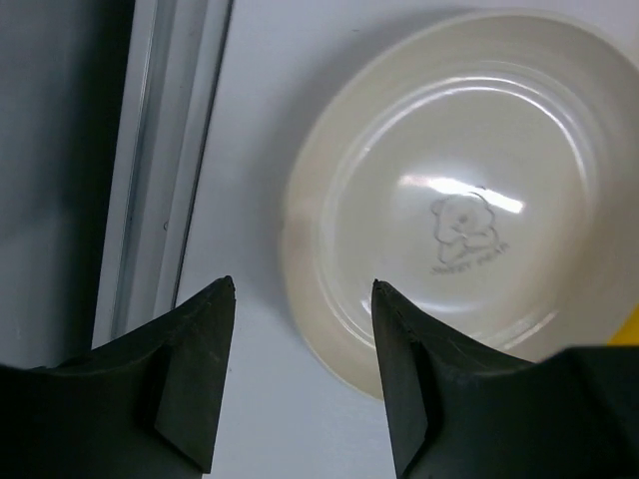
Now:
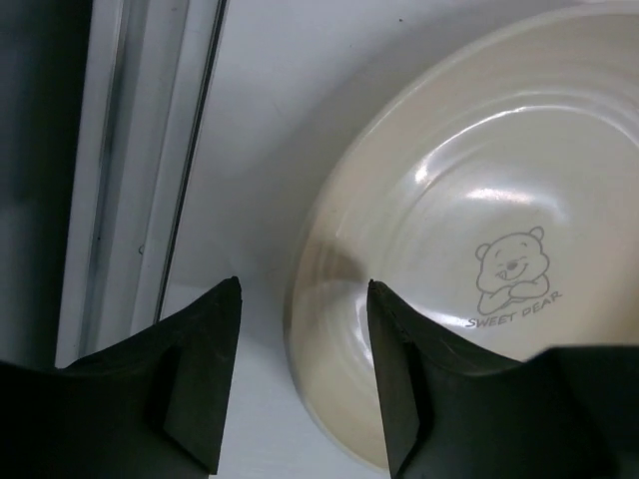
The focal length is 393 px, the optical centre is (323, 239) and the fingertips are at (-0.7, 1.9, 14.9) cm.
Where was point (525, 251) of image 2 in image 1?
[473, 207]
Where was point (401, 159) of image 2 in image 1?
[358, 137]
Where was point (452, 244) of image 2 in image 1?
[411, 202]
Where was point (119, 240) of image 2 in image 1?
[147, 220]
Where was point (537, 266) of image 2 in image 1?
[485, 220]
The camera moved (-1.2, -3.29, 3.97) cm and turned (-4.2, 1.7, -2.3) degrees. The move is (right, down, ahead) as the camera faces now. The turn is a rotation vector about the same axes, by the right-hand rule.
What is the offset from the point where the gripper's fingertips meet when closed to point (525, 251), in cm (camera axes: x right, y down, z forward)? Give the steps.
Match in image 1: (473, 207)
Lens distortion: small
Without the rotation = (473, 207) rotated by (4.2, -1.7, 2.3) degrees = (463, 184)
Parallax in y = 184 - 251 = -67 px
Pixels from centre = 184 - 239 = -55 px
Depth = (focal length × move down - pixels from centre × move ahead) / parallax = (393 × (-3.29) - (-55) × 3.97) / (-67) = (-1292.97 - (-218.35)) / (-67) = -1074.62 / (-67) = 16.0 cm
Right of the camera = (x - centre x) × depth / focal length = (525 - 323) × 16.0 / 393 = 8.2 cm
Down from the camera = (y - centre y) × depth / focal length = (251 - 239) × 16.0 / 393 = 0.5 cm
From the fingertips = (right, down, depth) - fingertips = (8.2, 0.5, 16.0) - (-0.7, 1.9, 14.9) = (8.9, -1.4, 1.1) cm
Would closing now pinch that exact spot? no
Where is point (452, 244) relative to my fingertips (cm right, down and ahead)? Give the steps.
Match in image 1: (411, 202)
Lens distortion: small
Without the rotation = (411, 202) rotated by (4.2, -1.7, 2.3) degrees = (402, 176)
Parallax in y = 176 - 244 = -68 px
Pixels from centre = 176 - 239 = -63 px
Depth = (focal length × move down - pixels from centre × move ahead) / parallax = (393 × (-3.29) - (-63) × 3.97) / (-68) = (-1292.97 - (-250.11)) / (-68) = -1042.86 / (-68) = 15.3 cm
Right of the camera = (x - centre x) × depth / focal length = (452 - 323) × 15.3 / 393 = 5.0 cm
Down from the camera = (y - centre y) × depth / focal length = (244 - 239) × 15.3 / 393 = 0.2 cm
From the fingertips = (right, down, depth) - fingertips = (5.0, 0.2, 15.3) - (-0.7, 1.9, 14.9) = (5.7, -1.7, 0.4) cm
Would closing now pinch that exact spot? no
